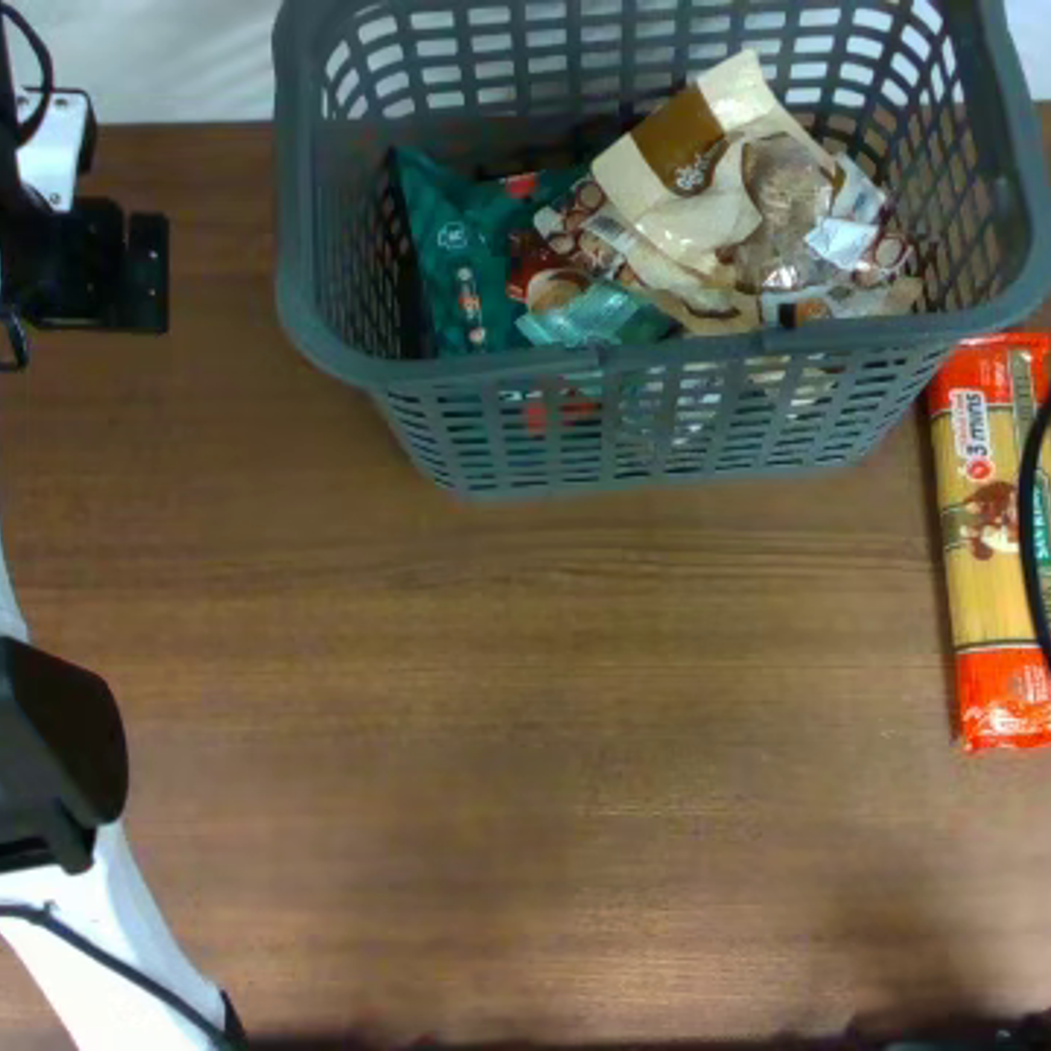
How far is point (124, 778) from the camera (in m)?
0.56
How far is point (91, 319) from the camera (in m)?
0.71
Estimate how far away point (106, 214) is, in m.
0.71
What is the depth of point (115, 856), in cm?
59.4
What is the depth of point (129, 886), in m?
0.61
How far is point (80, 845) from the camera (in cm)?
53.4
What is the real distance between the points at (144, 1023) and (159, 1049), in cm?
2.4
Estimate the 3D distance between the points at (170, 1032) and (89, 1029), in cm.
3.9
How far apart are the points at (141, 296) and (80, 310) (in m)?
0.04
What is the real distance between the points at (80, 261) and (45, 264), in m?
0.04
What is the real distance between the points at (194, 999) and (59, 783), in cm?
21.8
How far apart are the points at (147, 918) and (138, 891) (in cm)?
1.5
